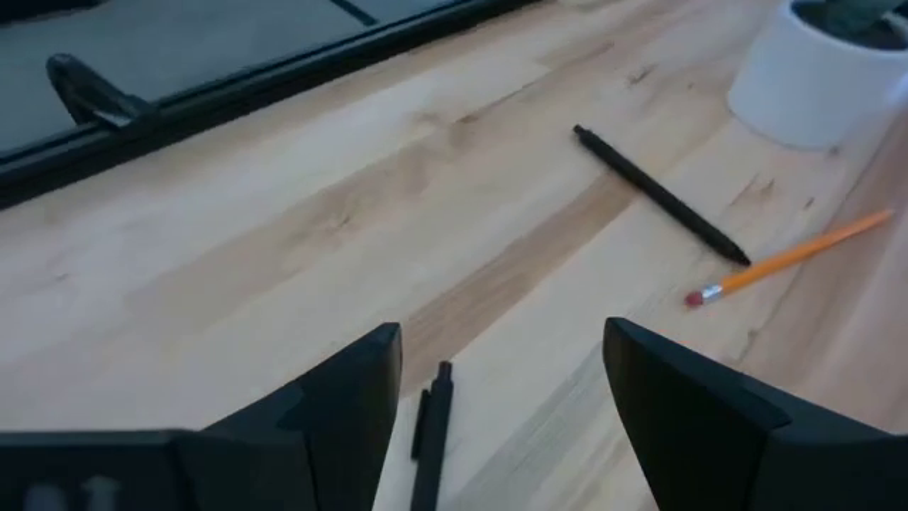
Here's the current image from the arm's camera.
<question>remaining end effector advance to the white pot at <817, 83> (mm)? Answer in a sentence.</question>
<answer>In the pointing direction, the distance still to close between the jaws and the white pot at <817, 83> is 246 millimetres.</answer>
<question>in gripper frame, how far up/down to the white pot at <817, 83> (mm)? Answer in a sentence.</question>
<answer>The TCP, moving up or down in the gripper's own frame to center on the white pot at <817, 83>, needs to go 63 millimetres up.</answer>
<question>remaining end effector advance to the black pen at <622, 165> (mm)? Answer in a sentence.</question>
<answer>In the pointing direction, the distance still to close between the jaws and the black pen at <622, 165> is 219 millimetres.</answer>
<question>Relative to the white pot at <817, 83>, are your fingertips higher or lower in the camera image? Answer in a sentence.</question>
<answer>The fingertips are lower in the camera image.</answer>
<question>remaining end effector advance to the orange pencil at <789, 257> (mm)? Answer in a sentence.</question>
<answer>In the pointing direction, the distance still to close between the jaws and the orange pencil at <789, 257> is 164 millimetres.</answer>
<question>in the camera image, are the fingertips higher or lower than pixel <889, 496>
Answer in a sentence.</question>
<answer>The fingertips are higher in the camera image.</answer>
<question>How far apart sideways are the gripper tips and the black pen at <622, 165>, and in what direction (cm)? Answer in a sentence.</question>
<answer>Measured sideways from the fingers, the position of the black pen at <622, 165> is 10.0 centimetres to the right.</answer>
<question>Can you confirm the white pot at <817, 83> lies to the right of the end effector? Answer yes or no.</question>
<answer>Yes</answer>
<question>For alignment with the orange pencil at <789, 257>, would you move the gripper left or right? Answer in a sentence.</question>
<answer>For alignment with the orange pencil at <789, 257>, the direction of travel is right.</answer>
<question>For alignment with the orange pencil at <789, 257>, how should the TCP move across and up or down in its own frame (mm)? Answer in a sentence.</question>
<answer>In the end effector's frame, pointing the fingers straight at the orange pencil at <789, 257> calls for a shift of 190 millimetres to the right and 37 millimetres down.</answer>
